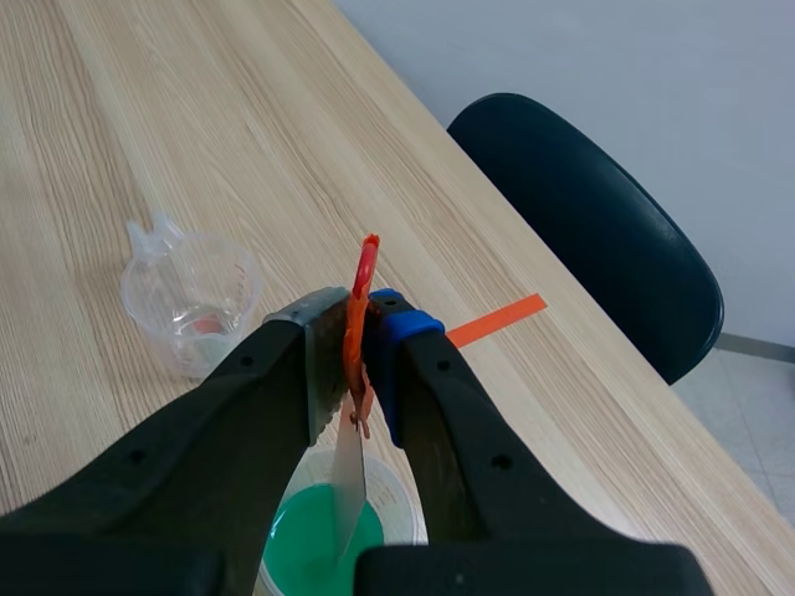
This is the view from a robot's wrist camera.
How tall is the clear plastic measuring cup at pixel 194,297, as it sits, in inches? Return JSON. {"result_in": 3}
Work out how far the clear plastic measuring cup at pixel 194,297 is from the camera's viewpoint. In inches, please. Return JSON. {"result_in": 17}
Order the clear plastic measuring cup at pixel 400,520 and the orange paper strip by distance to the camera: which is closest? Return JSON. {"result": "clear plastic measuring cup"}
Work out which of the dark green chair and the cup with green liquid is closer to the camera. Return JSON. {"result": "cup with green liquid"}
